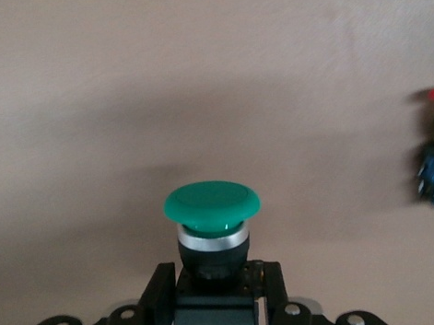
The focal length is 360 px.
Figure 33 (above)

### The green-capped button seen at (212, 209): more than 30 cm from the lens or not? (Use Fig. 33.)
No

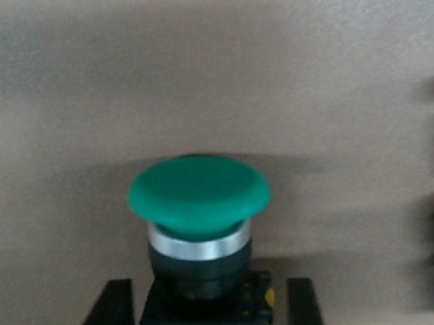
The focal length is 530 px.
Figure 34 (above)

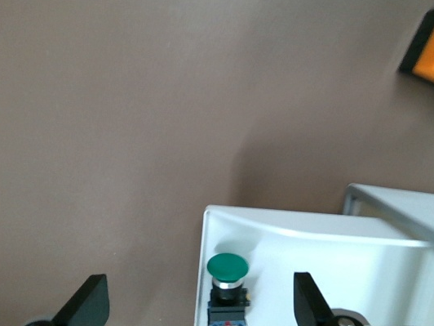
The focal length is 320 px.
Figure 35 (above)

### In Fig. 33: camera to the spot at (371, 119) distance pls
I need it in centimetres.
About 23.0 cm

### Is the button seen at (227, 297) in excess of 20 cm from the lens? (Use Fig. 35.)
Yes

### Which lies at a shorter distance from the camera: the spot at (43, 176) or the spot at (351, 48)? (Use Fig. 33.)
The spot at (351, 48)

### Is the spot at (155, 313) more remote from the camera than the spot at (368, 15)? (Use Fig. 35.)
Yes

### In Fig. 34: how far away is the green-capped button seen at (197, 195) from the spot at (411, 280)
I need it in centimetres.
About 8.0 cm

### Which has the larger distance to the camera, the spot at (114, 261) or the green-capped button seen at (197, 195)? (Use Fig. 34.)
The spot at (114, 261)

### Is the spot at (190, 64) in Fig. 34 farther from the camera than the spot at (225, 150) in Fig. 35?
No

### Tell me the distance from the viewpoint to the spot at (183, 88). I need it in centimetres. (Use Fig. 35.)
About 35.1 cm

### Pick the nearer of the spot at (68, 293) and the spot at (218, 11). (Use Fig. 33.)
The spot at (218, 11)

